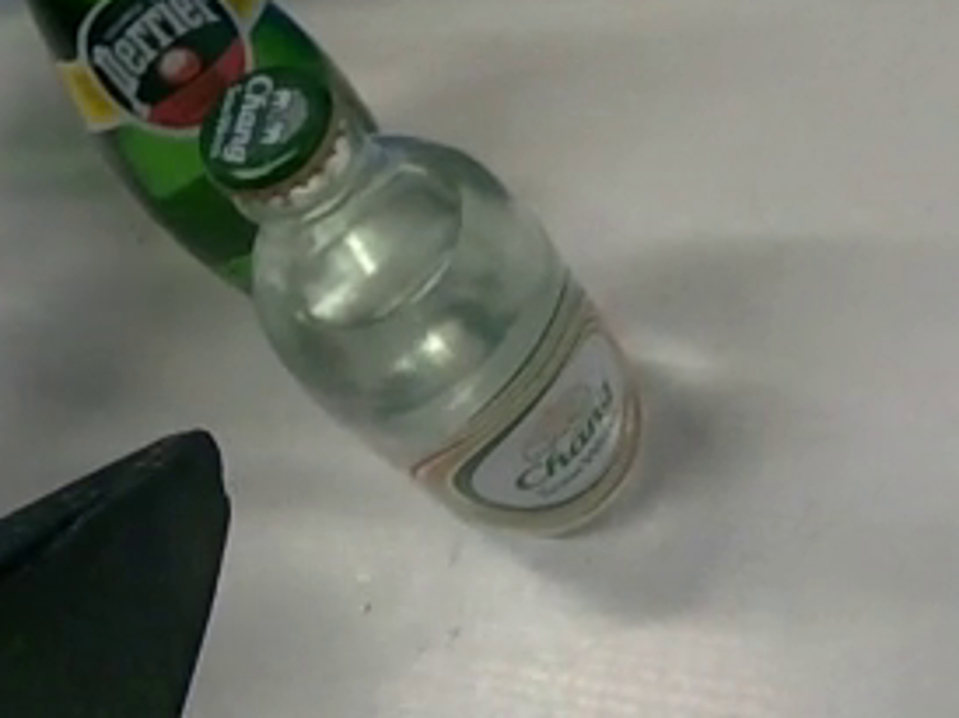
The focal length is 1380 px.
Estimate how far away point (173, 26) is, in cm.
33.1
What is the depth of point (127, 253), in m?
0.467
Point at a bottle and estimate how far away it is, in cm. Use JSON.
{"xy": [418, 295], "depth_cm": 27.8}
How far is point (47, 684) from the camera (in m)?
0.109
